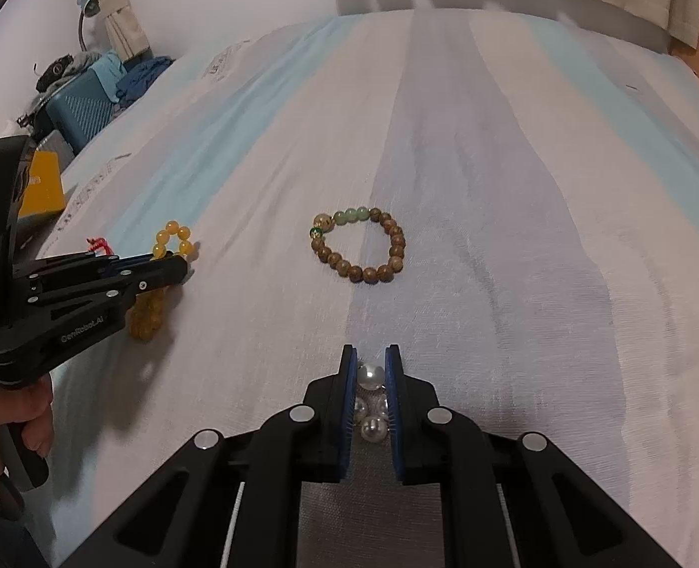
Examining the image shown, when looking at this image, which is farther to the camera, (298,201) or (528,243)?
(298,201)

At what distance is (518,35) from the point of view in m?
0.443

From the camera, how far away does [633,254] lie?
13.9 cm

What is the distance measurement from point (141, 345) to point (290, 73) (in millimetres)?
508

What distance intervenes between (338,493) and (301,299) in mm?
100

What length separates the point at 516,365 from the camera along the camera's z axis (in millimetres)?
123

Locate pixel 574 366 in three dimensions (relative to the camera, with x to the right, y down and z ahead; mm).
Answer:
(107, 40, 114)

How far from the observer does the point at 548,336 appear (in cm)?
12.6

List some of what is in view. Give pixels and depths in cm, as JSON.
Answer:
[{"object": "bed", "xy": [516, 204], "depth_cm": 18.1}]

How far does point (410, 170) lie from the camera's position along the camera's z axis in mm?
220

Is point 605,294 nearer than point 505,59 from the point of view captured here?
Yes

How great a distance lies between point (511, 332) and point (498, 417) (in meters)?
0.042

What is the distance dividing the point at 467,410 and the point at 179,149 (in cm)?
44.0

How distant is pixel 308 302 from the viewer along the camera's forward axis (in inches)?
6.42

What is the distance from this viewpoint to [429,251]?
16.8 centimetres

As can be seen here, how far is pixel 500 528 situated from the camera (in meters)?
0.037

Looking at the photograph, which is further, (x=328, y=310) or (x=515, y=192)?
(x=515, y=192)

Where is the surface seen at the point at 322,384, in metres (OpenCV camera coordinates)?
(-0.009, 0.032, 0.095)
